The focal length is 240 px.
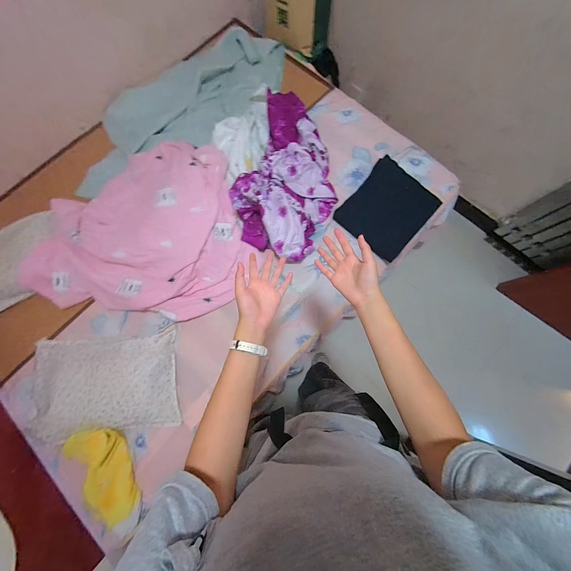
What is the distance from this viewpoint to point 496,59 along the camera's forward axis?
1.082m

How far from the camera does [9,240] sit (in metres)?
0.897

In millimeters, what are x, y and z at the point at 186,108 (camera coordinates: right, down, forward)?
(-467, -842, 1145)

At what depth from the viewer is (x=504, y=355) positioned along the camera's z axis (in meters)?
1.593

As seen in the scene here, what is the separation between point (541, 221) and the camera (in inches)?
45.26

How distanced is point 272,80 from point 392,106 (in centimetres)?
76.6

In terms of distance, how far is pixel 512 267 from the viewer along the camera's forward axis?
1.398m

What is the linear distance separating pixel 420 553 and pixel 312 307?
832 mm

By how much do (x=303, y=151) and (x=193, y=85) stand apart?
637 mm

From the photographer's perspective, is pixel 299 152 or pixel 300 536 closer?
pixel 300 536

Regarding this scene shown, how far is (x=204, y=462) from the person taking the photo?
31.0 centimetres

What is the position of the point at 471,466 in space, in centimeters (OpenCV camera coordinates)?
(18.3, 17.8, 23.7)

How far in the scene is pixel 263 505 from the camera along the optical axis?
0.216m

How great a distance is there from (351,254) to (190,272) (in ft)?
2.213

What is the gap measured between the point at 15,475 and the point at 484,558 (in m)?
1.246

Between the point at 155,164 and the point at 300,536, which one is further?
the point at 155,164

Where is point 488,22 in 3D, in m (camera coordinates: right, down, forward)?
(0.875, -1.132, 1.040)

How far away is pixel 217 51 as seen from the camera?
3.810 ft

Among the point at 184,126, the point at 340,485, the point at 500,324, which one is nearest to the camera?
the point at 340,485

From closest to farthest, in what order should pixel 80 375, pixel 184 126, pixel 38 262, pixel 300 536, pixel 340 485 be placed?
pixel 300 536, pixel 340 485, pixel 80 375, pixel 38 262, pixel 184 126

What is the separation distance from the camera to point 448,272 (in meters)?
1.459

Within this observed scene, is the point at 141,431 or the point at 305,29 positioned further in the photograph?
the point at 305,29

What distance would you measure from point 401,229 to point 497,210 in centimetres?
75.0
